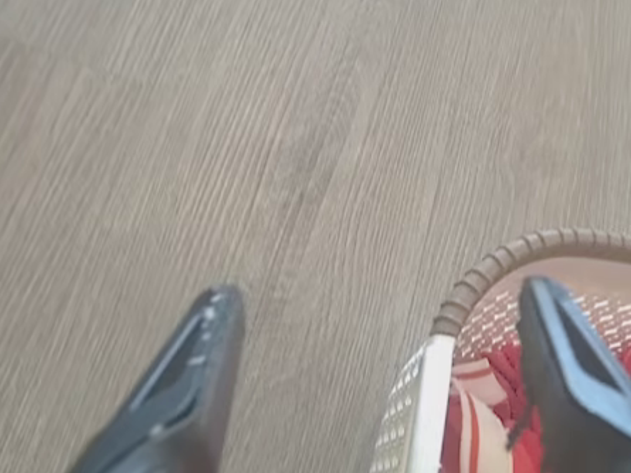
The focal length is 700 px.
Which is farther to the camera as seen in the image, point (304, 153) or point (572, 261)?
point (304, 153)

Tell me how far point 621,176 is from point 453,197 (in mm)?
133

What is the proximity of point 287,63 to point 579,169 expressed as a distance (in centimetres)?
21.7

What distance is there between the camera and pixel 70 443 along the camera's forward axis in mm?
366

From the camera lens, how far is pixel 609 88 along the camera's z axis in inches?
19.71

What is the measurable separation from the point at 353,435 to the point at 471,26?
30.4 centimetres

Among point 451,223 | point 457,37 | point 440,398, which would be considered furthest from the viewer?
point 457,37

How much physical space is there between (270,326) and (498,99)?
0.754 feet

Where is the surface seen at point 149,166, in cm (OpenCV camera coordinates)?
(-9.8, -4.3, 42.5)

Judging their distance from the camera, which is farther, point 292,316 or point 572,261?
point 292,316

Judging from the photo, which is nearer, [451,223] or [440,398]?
[440,398]

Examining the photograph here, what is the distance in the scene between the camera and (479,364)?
33.4 centimetres

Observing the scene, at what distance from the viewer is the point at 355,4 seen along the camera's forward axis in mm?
489

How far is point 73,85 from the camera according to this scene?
0.436 metres

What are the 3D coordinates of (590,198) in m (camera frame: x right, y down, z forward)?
(0.192, -0.027, 0.465)

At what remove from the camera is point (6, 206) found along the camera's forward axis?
405 mm

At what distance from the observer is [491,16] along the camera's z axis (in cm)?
50.5

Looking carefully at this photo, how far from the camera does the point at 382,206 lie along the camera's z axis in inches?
17.32

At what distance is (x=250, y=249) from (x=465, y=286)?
17.7cm

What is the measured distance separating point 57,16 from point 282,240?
0.202 metres

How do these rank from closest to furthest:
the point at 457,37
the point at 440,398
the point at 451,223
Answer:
1. the point at 440,398
2. the point at 451,223
3. the point at 457,37

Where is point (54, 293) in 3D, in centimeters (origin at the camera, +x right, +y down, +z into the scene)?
(-13.9, 3.0, 39.2)

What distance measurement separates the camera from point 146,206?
0.416 m
